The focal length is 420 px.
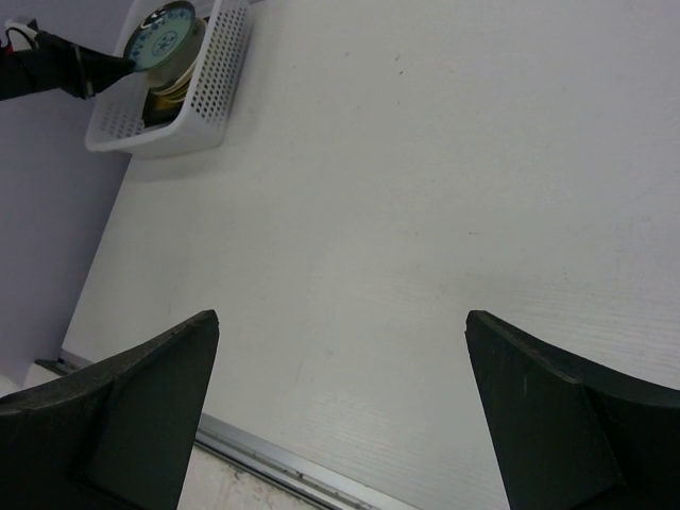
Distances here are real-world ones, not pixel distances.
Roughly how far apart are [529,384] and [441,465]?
0.332 m

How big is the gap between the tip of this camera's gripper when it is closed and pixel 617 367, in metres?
0.305

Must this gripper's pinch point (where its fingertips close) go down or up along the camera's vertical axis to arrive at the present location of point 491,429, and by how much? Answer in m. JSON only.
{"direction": "down", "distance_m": 0.029}

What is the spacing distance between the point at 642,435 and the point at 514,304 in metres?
0.351

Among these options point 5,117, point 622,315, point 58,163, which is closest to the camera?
point 622,315

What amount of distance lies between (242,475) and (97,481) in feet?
1.503

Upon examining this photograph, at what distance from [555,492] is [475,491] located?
32.6 cm

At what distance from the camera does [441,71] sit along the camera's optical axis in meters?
0.515

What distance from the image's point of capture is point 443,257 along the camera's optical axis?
0.443 meters

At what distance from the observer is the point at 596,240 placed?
14.79 inches

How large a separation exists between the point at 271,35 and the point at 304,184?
1.042 ft

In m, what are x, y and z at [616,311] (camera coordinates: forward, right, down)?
(0.352, 0.231, 0.046)

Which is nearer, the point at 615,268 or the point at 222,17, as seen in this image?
the point at 615,268

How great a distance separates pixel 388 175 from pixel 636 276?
27.6cm

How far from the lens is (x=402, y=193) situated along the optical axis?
49.1 cm

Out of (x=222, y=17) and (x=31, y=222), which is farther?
(x=31, y=222)

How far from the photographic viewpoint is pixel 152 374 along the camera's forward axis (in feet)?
0.325

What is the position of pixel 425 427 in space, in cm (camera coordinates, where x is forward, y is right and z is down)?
(40.1, 7.8, 16.4)

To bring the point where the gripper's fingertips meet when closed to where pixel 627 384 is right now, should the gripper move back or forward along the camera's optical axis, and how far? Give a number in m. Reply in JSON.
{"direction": "back", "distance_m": 0.068}

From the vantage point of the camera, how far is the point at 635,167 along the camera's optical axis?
378 mm

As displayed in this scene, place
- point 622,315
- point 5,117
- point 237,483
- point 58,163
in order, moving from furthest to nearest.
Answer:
point 58,163
point 5,117
point 237,483
point 622,315

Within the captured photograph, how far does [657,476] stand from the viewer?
60mm

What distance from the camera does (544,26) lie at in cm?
46.6

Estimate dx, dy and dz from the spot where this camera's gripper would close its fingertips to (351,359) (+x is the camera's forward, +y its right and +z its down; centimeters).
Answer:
(31.2, 0.9, 8.9)

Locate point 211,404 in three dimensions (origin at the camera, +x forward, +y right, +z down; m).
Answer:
(0.539, -0.173, 0.190)

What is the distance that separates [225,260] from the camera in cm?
60.2

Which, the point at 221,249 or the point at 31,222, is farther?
the point at 31,222
